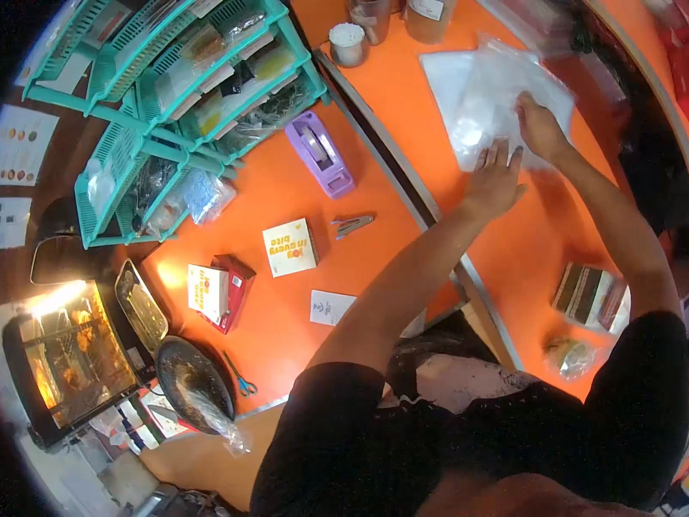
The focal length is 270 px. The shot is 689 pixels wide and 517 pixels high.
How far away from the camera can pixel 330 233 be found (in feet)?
2.03

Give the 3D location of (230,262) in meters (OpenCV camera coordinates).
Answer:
(-0.290, 0.009, 0.627)

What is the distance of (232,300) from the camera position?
23.70 inches

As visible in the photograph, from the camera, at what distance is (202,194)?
58.3cm

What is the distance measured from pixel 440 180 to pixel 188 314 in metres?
0.84

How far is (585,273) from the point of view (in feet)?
1.18

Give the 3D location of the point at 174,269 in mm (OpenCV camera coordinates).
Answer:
(-585, 36, 770)

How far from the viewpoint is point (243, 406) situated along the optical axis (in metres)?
0.70

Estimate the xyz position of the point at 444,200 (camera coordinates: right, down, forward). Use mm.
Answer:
(187, -112, 468)

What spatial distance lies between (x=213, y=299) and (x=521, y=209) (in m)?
0.71

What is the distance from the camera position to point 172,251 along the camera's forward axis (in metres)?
0.77

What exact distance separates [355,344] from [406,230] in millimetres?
364

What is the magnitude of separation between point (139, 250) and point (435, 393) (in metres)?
1.05

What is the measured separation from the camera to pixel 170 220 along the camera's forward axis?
0.62 metres

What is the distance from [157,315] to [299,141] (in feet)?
2.54

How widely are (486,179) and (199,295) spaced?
65.5cm

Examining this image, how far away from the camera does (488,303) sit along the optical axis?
482 millimetres

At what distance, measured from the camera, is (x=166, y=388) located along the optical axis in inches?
28.10
